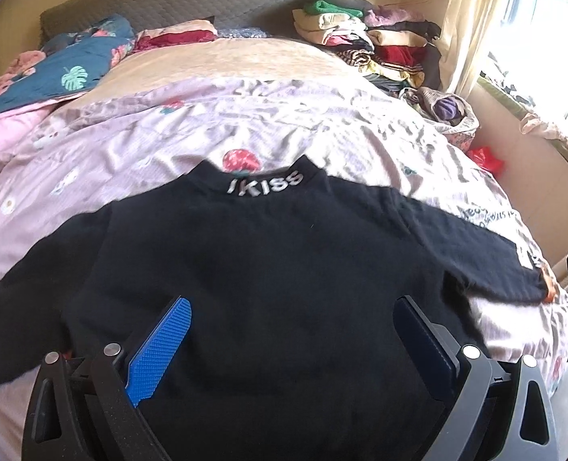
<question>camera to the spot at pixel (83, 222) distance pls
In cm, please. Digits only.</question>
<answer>21.4</answer>
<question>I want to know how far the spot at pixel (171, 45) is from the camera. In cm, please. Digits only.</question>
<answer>101.4</answer>
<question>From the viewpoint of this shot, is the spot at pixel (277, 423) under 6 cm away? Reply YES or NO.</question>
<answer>NO</answer>
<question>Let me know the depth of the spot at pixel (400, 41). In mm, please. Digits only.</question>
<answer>1156</answer>
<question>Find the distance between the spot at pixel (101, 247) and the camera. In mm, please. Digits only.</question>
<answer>204</answer>
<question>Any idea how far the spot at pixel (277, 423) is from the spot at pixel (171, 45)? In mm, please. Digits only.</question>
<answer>1617</answer>
